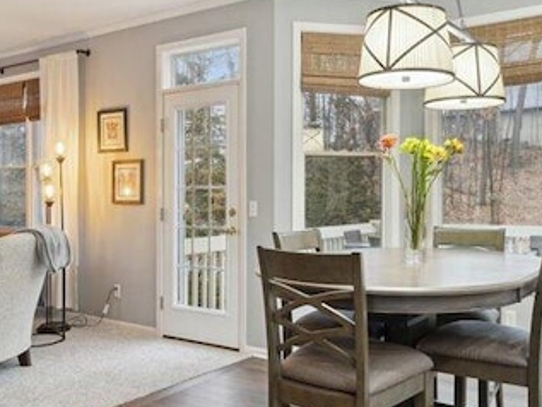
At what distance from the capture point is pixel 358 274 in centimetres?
187

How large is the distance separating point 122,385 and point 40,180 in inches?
120

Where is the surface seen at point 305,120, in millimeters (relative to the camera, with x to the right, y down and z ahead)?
(260, -622, 4532)

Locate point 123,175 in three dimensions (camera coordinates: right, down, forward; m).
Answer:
(-1.29, -0.25, 5.39)

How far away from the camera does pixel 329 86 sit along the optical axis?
447 centimetres

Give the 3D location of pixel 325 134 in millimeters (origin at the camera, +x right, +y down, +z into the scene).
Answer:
(416, -524, 4563)

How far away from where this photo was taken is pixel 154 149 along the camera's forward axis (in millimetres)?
5165

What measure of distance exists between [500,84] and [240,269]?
247 centimetres

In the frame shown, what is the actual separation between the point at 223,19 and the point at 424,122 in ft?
5.74

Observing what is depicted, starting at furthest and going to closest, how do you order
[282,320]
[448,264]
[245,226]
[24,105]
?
[24,105]
[245,226]
[448,264]
[282,320]

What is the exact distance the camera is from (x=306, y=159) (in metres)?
4.54

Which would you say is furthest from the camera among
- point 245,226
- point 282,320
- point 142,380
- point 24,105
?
point 24,105

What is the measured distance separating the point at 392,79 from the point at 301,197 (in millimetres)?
2106

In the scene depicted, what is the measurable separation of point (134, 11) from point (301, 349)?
375 centimetres

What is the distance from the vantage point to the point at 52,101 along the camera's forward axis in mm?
5807

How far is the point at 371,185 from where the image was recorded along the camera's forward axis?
458 cm

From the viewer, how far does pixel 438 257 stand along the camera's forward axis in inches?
115

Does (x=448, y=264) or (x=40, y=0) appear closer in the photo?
(x=448, y=264)

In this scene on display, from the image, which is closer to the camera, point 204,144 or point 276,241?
point 276,241

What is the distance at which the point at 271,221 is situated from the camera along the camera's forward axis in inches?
175

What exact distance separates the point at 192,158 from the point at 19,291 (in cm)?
170

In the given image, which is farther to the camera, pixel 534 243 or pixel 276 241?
pixel 534 243

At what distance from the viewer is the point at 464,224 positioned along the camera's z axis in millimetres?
4315
